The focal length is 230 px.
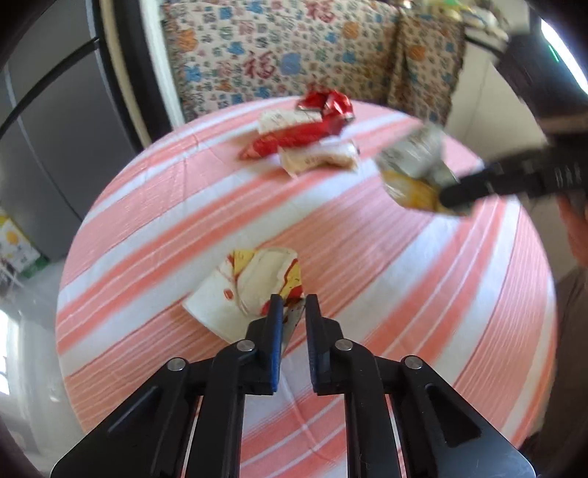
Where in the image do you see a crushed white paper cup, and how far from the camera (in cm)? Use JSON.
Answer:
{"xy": [250, 291], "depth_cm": 14.9}

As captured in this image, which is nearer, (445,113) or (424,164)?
(424,164)

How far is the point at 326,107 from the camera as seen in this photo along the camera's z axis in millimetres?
255

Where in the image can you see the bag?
(415,166)

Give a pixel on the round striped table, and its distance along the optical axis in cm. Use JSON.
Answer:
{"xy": [184, 221], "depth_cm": 21.3}

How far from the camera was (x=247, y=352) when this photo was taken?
0.240 feet

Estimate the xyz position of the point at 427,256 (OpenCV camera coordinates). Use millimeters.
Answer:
(121, 12, 177)

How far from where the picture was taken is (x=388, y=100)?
2.910 feet

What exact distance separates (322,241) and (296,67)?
2.813 ft

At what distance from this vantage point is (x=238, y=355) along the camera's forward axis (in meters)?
0.071

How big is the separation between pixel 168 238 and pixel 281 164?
15.3cm

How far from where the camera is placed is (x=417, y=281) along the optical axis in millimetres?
164

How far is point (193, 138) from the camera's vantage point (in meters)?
0.325

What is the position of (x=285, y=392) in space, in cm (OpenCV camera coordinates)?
(-0.4, 9.5, 12.1)

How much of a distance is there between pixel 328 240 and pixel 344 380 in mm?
137

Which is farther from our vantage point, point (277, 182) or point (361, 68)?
point (361, 68)

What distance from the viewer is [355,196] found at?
0.224 meters

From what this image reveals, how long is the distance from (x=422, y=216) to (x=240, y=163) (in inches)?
8.62

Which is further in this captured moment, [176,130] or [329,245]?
[176,130]

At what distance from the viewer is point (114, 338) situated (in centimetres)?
13.7
